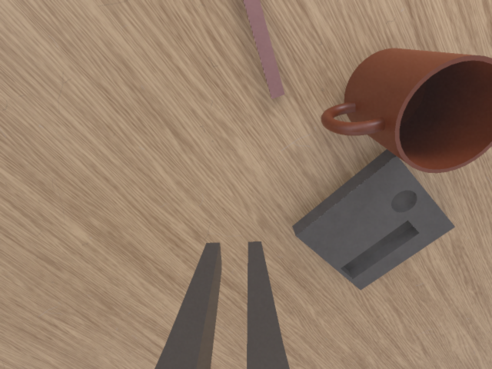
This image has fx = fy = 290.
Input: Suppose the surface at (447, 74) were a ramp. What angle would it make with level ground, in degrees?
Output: ~90°
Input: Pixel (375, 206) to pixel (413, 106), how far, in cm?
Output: ~11 cm
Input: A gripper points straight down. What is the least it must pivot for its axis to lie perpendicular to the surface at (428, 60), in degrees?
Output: ~90°
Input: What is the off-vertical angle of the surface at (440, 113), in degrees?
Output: ~0°
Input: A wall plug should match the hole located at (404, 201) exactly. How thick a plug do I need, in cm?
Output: ~3 cm
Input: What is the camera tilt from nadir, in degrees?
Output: ~27°
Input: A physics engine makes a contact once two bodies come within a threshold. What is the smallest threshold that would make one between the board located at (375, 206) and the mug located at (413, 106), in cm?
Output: ~2 cm
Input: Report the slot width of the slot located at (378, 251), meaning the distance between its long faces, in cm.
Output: ~3 cm
